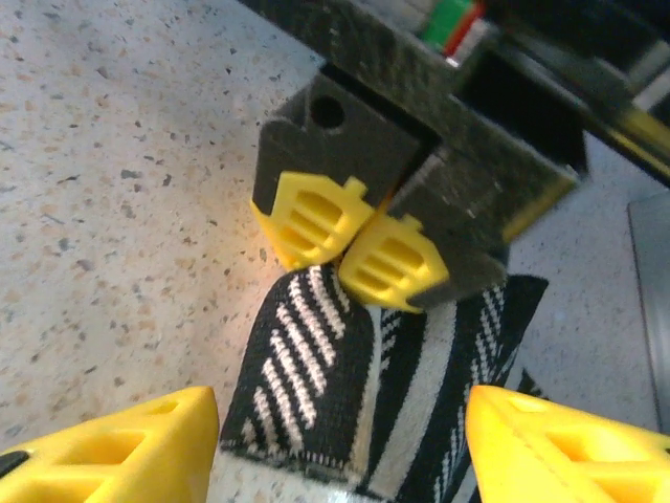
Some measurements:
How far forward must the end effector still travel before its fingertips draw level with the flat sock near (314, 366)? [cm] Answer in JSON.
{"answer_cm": 1.3}
